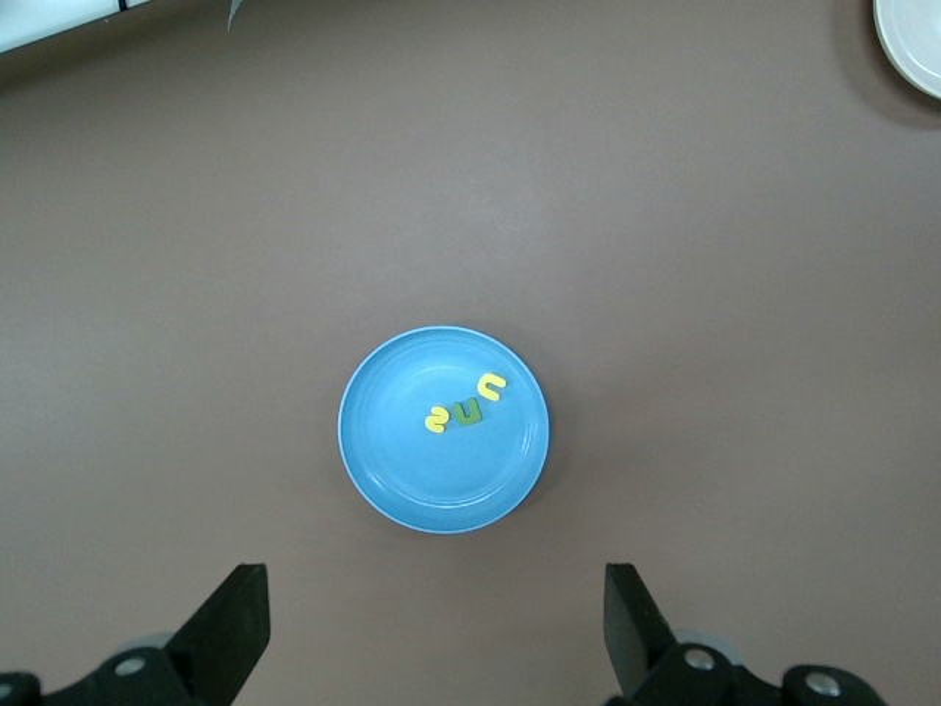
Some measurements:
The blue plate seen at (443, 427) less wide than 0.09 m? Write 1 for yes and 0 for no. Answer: 0
